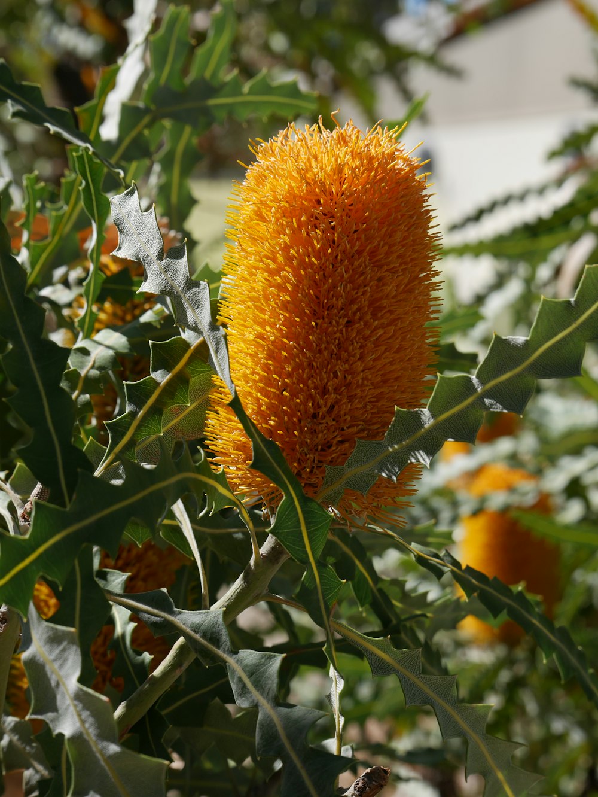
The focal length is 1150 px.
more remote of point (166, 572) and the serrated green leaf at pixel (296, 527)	point (166, 572)
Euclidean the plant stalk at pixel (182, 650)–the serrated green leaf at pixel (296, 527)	6.5 cm
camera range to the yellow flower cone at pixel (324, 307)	41.8 cm
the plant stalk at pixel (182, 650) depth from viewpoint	41.4 cm
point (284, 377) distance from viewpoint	42.2 cm
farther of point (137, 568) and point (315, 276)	point (137, 568)
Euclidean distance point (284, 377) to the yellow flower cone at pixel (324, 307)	2.9 cm
